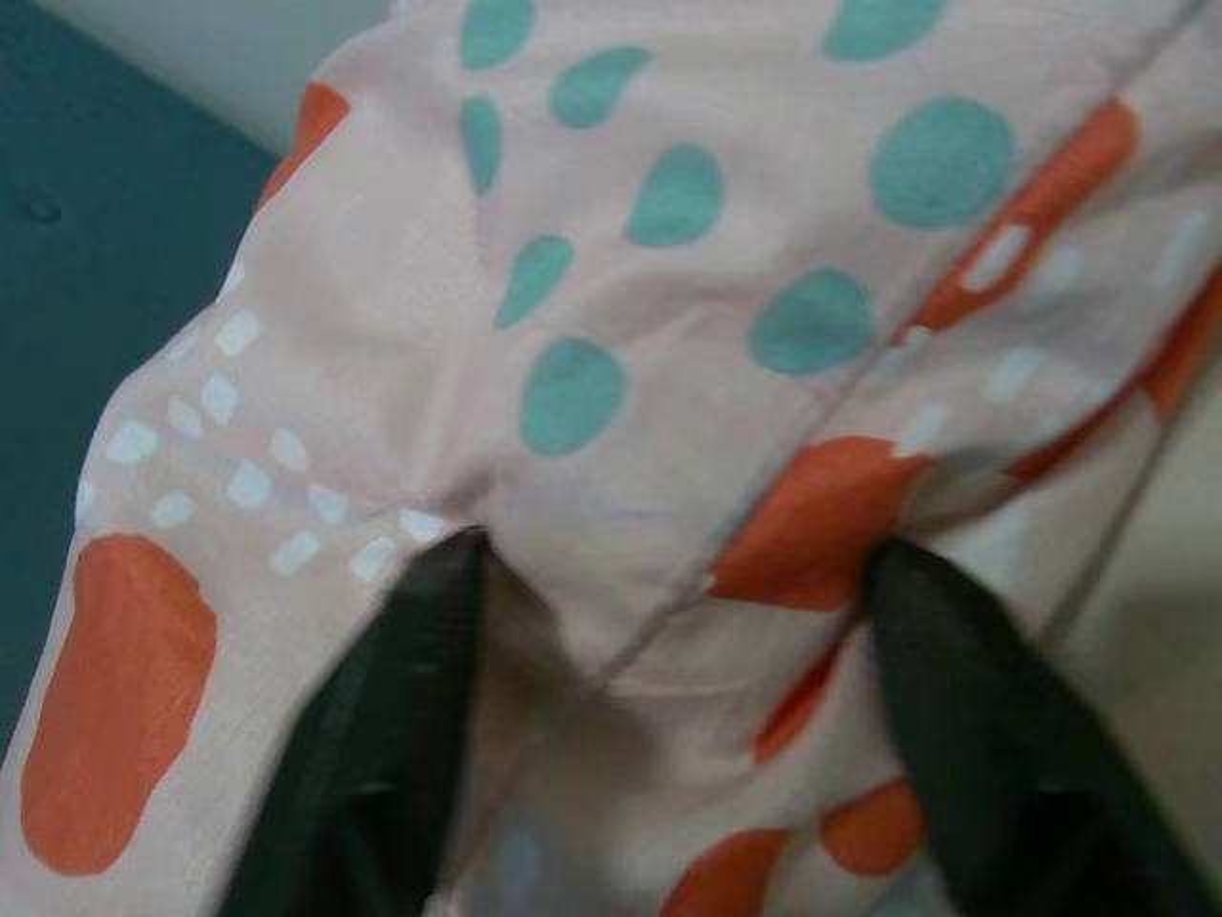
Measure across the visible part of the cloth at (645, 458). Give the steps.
Real size ≈ 16.7 cm
Opposite edges: (90, 458), (1150, 458)
Apparent size = 1150 − 90 = 1060 px
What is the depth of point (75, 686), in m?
0.122
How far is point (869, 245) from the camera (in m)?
0.085
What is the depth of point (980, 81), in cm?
8.2
